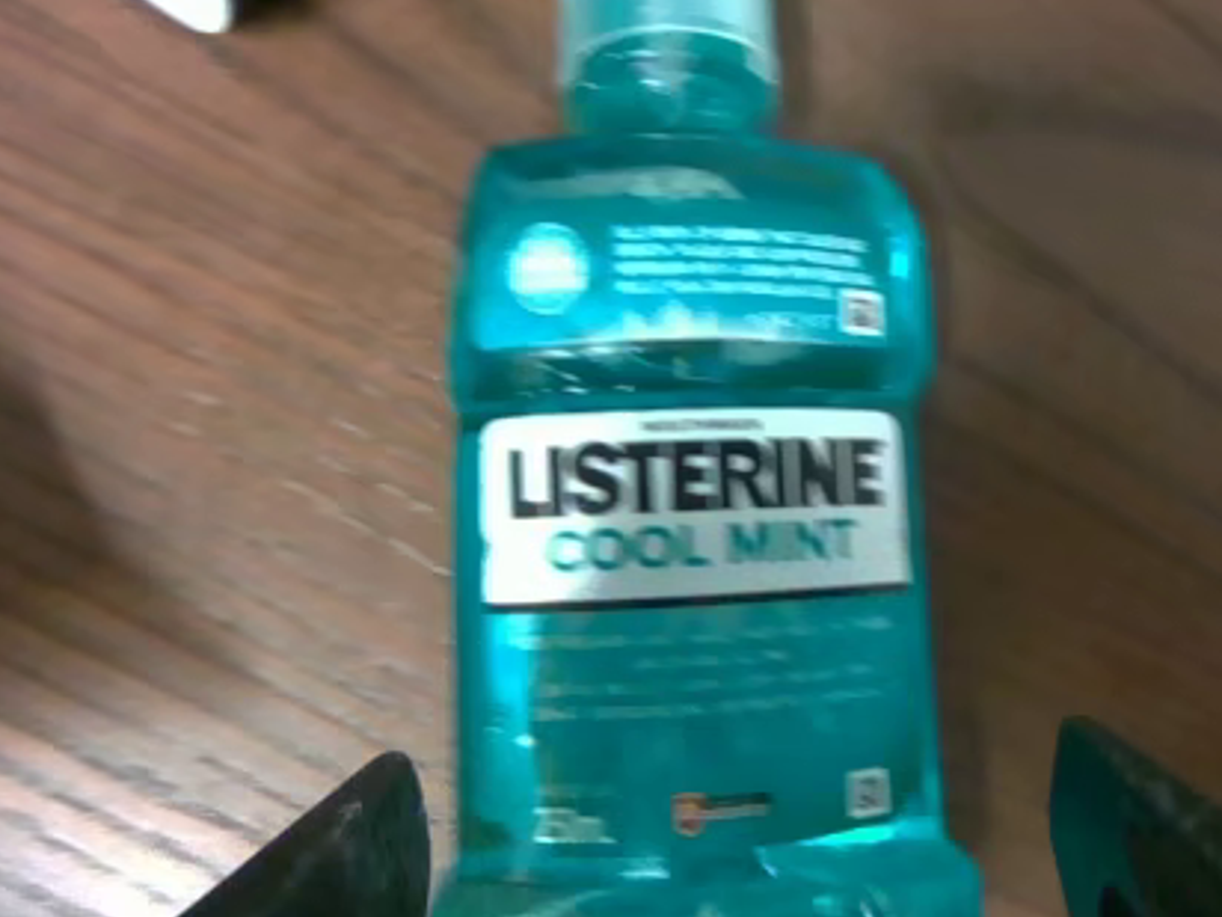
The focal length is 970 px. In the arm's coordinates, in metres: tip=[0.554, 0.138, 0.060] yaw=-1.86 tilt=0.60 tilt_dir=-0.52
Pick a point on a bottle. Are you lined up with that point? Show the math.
Bottle: pixel (707, 862)
Going straight down, the gripper lands at: (686, 791)
Error right in the picture: about 0.003 m
Error up in the picture: about -0.007 m
Picture right, in the arm's axes = (cos(yaw), sin(yaw)) = (cos(-1.86), sin(-1.86)) = (-0.285, -0.958)
Picture up, in the arm's axes = (-sin(yaw), cos(yaw)) = (0.958, -0.285)
Move = error right * picture right + error up * picture up = 0.003 * (-0.285, -0.958) + (-0.007) * (0.958, -0.285) = (-0.008, -0.001) m
New position = tip + move = (0.554, 0.138) + (-0.008, -0.001) = (0.546, 0.137) m
Distance to move = sqrt((-0.008)^2 + (-0.001)^2) = 0.008 m
Lined up (within 0.02 m)? 0.008 < 0.02, so yes
